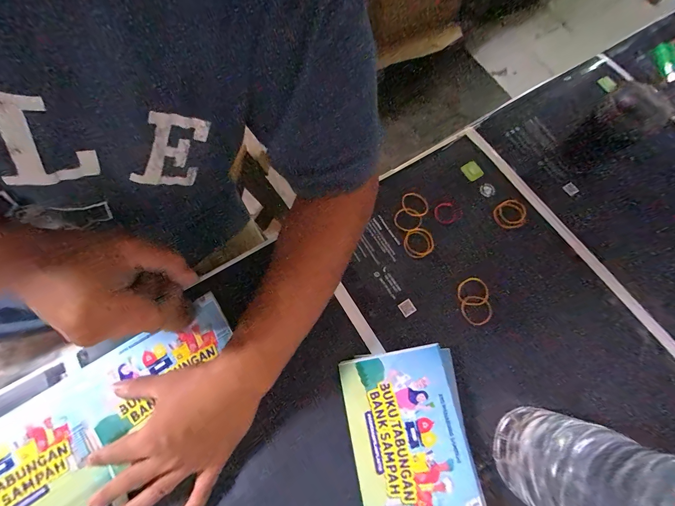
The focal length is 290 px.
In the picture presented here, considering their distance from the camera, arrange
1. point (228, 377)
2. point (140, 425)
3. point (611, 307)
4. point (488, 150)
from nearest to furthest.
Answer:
point (228, 377) → point (140, 425) → point (611, 307) → point (488, 150)

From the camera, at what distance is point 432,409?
292mm

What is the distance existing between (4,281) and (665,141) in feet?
2.626

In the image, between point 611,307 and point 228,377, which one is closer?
point 228,377

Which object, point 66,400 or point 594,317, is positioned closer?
point 66,400

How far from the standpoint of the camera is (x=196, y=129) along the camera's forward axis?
232 mm

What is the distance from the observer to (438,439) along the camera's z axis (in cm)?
28.4

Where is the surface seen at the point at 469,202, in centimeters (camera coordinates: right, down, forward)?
(17.5, -6.7, 38.7)

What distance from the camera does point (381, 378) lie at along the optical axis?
1.002 feet

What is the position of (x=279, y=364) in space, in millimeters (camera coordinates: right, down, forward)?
(-54, 104, 273)

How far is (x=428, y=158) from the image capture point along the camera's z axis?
1.300ft

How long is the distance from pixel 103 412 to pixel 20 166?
0.241m

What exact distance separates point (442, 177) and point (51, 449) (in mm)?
517

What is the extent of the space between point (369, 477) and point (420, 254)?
237 mm

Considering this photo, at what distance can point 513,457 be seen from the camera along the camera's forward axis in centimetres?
27.9

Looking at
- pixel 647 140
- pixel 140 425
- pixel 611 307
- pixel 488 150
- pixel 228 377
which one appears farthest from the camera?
pixel 647 140

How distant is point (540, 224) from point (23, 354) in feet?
2.098

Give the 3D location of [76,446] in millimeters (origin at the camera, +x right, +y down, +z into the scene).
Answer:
(-250, 185, 279)

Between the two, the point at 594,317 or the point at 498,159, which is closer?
the point at 594,317

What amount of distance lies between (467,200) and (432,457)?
30.0cm

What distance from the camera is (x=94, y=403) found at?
290 mm

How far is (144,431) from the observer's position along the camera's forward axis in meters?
0.251

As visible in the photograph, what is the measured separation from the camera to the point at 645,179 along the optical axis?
50.2 centimetres
